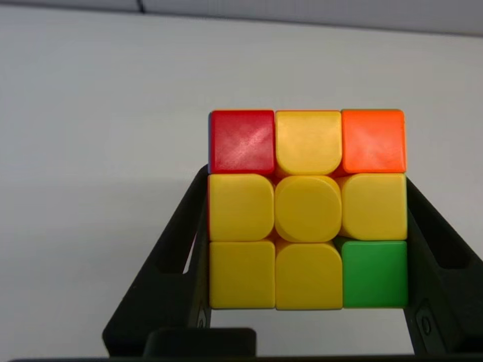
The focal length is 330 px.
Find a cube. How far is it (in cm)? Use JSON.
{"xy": [241, 260], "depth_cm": 9.7}
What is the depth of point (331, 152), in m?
0.099
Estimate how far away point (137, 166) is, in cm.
21.8
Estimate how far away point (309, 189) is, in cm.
9.8
